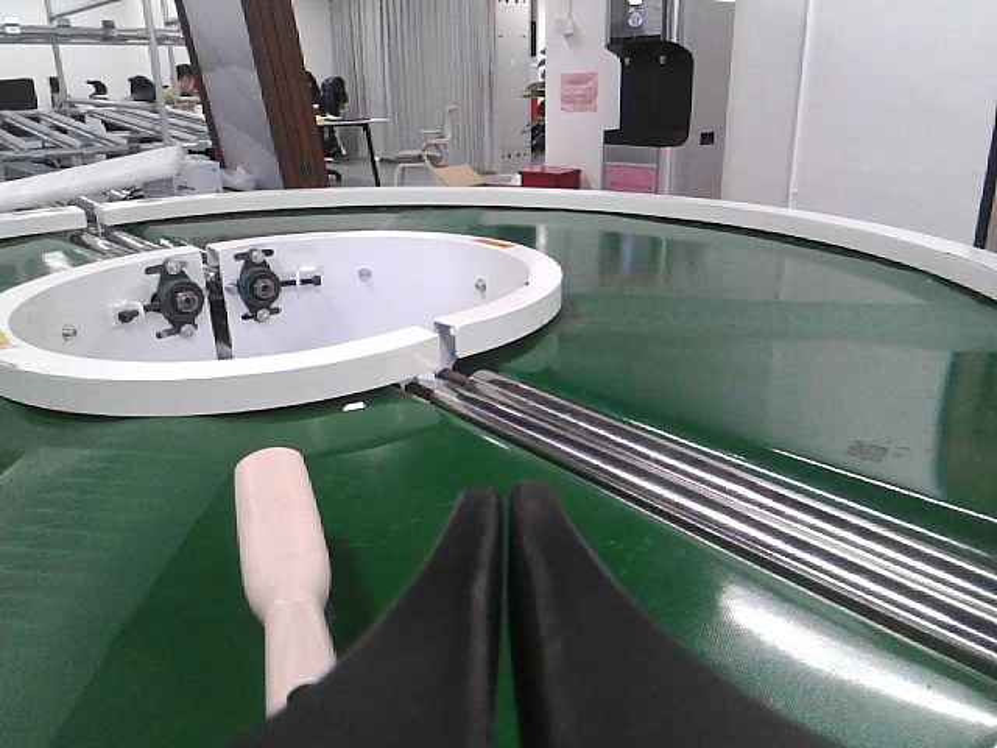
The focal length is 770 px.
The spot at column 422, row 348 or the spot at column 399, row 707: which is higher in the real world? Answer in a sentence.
Of the spot at column 422, row 348 and the spot at column 399, row 707, the spot at column 399, row 707 is higher.
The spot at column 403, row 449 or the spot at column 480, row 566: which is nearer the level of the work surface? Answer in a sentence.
Of the spot at column 403, row 449 and the spot at column 480, row 566, the spot at column 403, row 449 is lower.
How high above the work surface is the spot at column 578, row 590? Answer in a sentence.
Measured up from the work surface, the spot at column 578, row 590 is at 20.2 centimetres.
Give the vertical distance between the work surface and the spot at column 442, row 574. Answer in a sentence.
Relative to the work surface, the height of the spot at column 442, row 574 is 20.1 centimetres.
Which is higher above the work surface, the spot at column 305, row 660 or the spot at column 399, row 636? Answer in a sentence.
The one that's higher is the spot at column 399, row 636.
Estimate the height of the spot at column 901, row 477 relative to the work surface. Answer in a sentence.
Measured up from the work surface, the spot at column 901, row 477 is at 0.0 centimetres.
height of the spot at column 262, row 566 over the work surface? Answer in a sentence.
Measured up from the work surface, the spot at column 262, row 566 is at 4.9 centimetres.
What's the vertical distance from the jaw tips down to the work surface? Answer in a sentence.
The fingertips are 18.9 centimetres off the work surface.
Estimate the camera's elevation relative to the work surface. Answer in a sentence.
The lens's height over the work surface is 25.7 centimetres.
